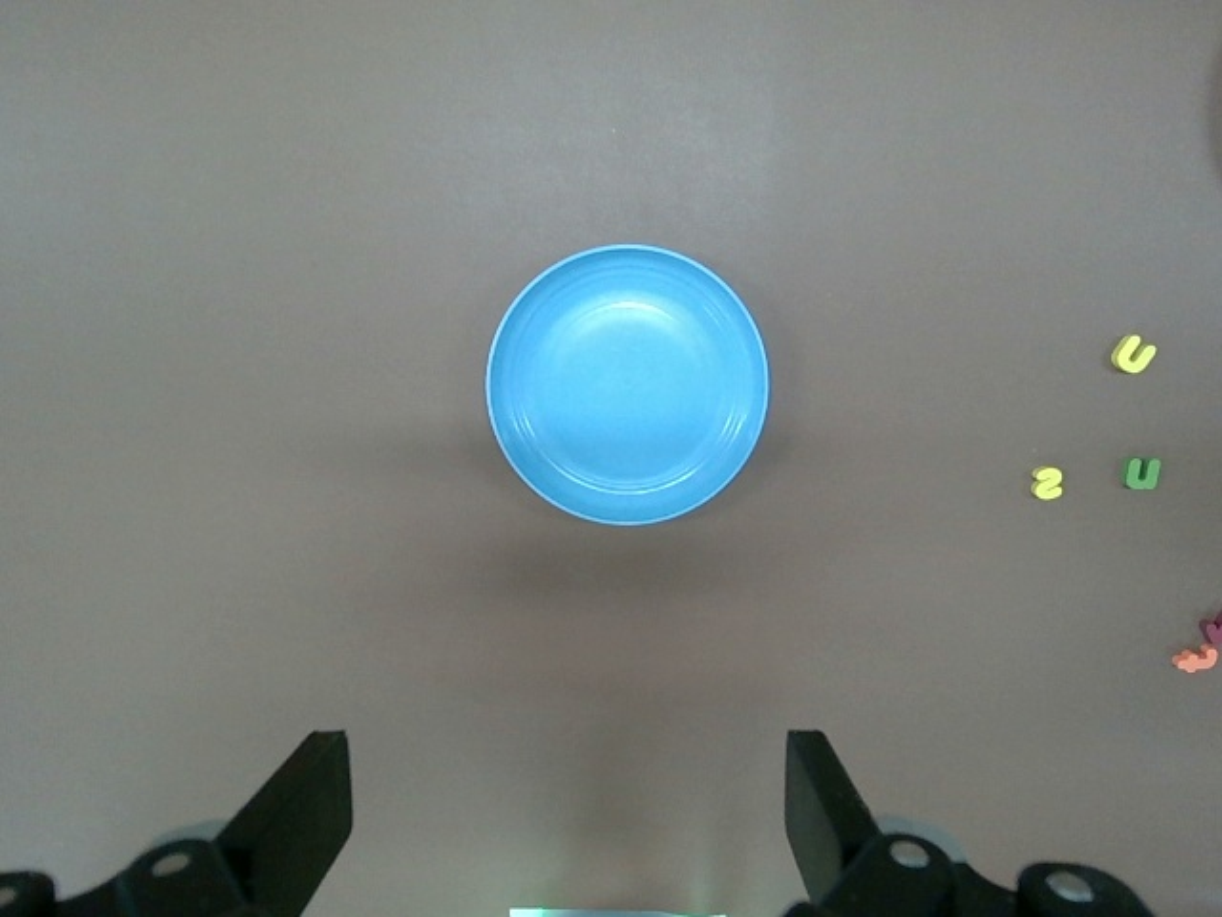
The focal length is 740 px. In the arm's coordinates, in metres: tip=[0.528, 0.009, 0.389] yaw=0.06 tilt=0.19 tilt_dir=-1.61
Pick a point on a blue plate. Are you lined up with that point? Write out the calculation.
Blue plate: pixel (629, 384)
Where the gripper would land: (611, 406)
Error right in the picture: about 0.013 m
Error up in the picture: about 0.015 m
Picture right, in the arm's axes = (cos(yaw), sin(yaw)) = (cos(0.06), sin(0.06)) = (0.998, 0.060)
Picture up, in the arm's axes = (-sin(yaw), cos(yaw)) = (-0.060, 0.998)
Move = error right * picture right + error up * picture up = 0.013 * (0.998, 0.060) + 0.015 * (-0.060, 0.998) = (0.012, 0.016) m
Target = tip + move = (0.528, 0.009) + (0.012, 0.016) = (0.540, 0.025) m
Length of the move = sqrt(0.012^2 + 0.016^2) = 0.02000 m
Lined up (within 0.02 m)? 0.02000 >= 0.02, so no
